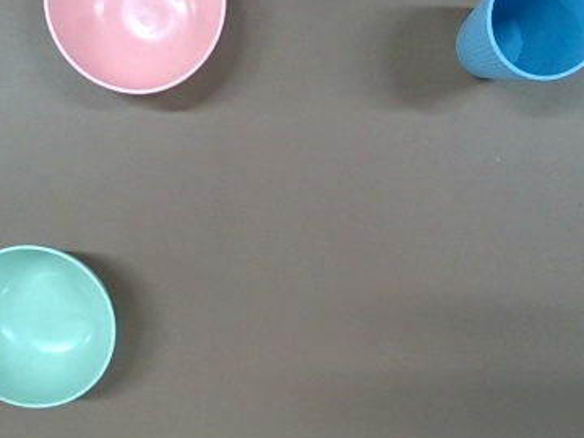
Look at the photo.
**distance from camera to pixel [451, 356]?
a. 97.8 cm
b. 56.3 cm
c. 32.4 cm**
b

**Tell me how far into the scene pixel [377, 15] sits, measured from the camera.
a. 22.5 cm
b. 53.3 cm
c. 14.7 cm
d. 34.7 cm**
b

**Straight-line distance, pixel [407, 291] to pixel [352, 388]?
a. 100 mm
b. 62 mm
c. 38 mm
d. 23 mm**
a

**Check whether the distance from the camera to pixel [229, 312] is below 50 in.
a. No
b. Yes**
b

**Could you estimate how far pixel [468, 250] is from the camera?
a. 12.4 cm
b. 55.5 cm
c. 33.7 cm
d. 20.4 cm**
b

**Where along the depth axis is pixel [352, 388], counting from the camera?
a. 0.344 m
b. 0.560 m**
b

